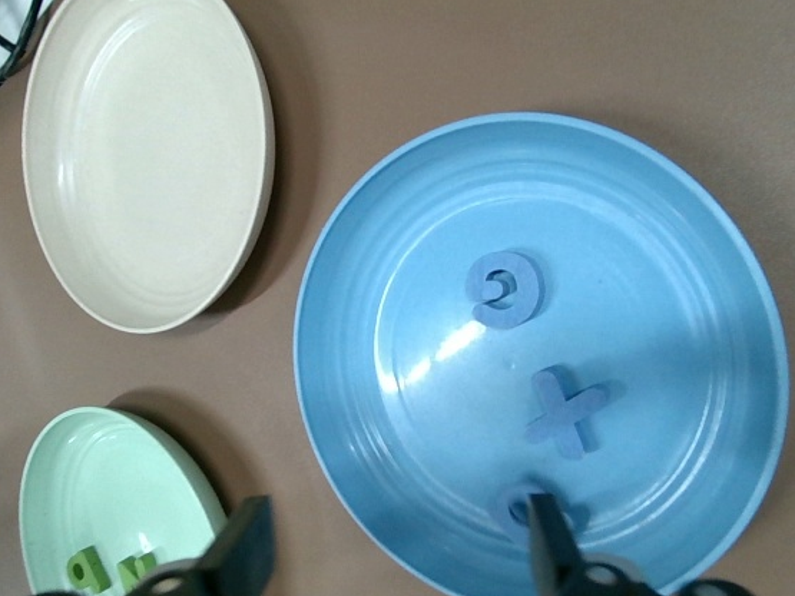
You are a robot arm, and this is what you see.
If I push the blue cross from its left side, will it move away from the centre or toward the centre of the photo?
1. away from the centre
2. toward the centre
1
To crop the blue cross out of the photo while keeping the round blue letter, which edge should you trim from: bottom or top?
1. top
2. bottom
2
To set a cup down right next to the blue cross, which side of the image should it go on, left or right?
1. right
2. left
1
In image coordinates where y increases downward, which object has the bigger y value: the blue cross or the round blue letter?
1. the blue cross
2. the round blue letter
1
